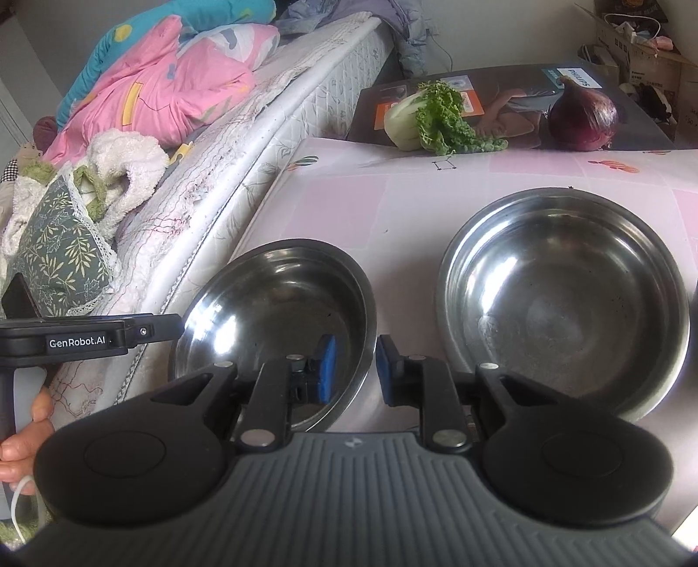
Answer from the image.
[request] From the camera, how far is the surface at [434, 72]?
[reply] 1.445 m
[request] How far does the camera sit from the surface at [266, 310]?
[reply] 0.213 m
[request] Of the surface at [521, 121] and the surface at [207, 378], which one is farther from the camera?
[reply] the surface at [521, 121]
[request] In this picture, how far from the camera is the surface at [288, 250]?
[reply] 0.210 m
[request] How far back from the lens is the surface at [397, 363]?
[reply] 0.099 m
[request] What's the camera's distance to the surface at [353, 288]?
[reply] 0.183 m
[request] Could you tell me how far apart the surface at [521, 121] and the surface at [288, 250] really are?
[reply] 0.414 m
